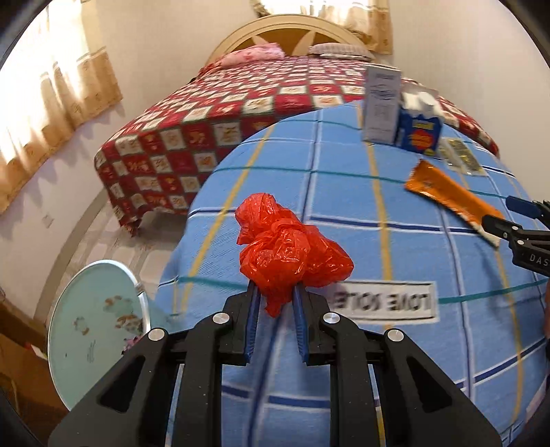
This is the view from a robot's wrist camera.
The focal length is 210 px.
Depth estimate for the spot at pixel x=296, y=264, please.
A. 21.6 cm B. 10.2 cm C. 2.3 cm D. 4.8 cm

B

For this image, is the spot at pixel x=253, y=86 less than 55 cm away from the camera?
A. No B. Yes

A

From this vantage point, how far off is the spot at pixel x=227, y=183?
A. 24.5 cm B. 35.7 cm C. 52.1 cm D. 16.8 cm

A

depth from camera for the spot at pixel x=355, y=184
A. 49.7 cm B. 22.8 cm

B

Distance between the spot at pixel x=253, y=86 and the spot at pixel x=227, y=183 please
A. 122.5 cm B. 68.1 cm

B

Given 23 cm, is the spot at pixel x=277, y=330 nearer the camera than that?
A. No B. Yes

B

